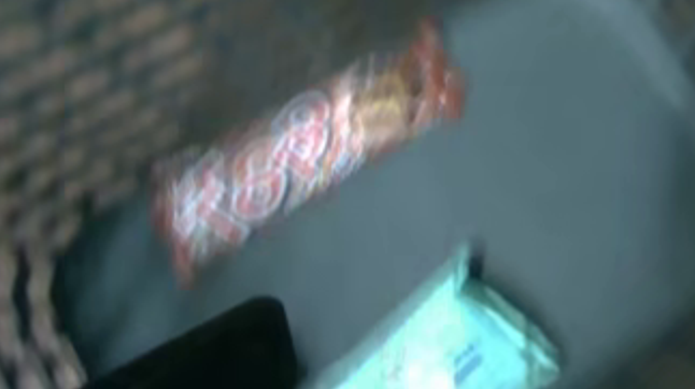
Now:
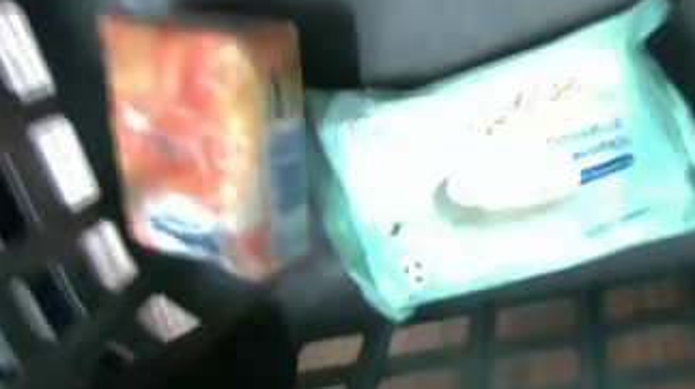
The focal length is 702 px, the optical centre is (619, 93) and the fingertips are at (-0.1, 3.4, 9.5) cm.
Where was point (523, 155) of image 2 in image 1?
[416, 385]
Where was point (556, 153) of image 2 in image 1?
[435, 373]
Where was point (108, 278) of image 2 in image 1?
out of view
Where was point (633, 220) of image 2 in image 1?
out of view
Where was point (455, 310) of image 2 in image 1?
out of view
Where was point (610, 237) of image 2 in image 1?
out of view
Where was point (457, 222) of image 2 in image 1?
out of view
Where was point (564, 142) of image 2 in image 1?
[437, 365]
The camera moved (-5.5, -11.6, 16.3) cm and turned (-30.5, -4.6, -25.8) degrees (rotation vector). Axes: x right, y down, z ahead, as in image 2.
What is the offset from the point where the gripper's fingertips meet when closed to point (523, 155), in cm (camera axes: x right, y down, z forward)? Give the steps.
Match in image 1: (416, 385)
Lens distortion: small
Without the rotation = (416, 385) rotated by (30.5, 4.6, 25.8) degrees = (463, -92)
Shift in y = -92 − 155 = -247 px
Pixels from centre = -92 − 93 = -185 px
Depth = (focal length × move down − pixels from centre × move ahead) / shift = (702 × (-11.6) − (-185) × 16.3) / (-247) = (-8143.2 − (-3015.5)) / (-247) = -5127.7 / (-247) = 20.8 cm
Right of the camera = (x − centre x) × depth / focal length = (523 − 619) × 20.8 / 702 = -2.8 cm
Down from the camera = (y − centre y) × depth / focal length = (155 − 93) × 20.8 / 702 = 1.8 cm
Offset = (right, down, depth) − fingertips = (-2.8, 1.8, 20.8) − (-0.1, 3.4, 9.5) = (-2.7, -1.6, 11.3) cm
If I closed now, would that point be between the fingertips? no
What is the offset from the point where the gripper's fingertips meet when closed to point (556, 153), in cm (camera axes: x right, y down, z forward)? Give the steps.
Match in image 1: (435, 373)
Lens distortion: small
Without the rotation = (435, 373) rotated by (30.5, 4.6, 25.8) degrees = (483, -94)
Shift in y = -94 − 153 = -247 px
Pixels from centre = -94 − 93 = -187 px
Depth = (focal length × move down − pixels from centre × move ahead) / shift = (702 × (-11.6) − (-187) × 16.3) / (-247) = (-8143.2 − (-3048.1)) / (-247) = -5095.1 / (-247) = 20.6 cm
Right of the camera = (x − centre x) × depth / focal length = (556 − 619) × 20.6 / 702 = -1.8 cm
Down from the camera = (y − centre y) × depth / focal length = (153 − 93) × 20.6 / 702 = 1.8 cm
Offset = (right, down, depth) − fingertips = (-1.8, 1.8, 20.6) − (-0.1, 3.4, 9.5) = (-1.7, -1.6, 11.1) cm
If I closed now, would that point be between the fingertips? no
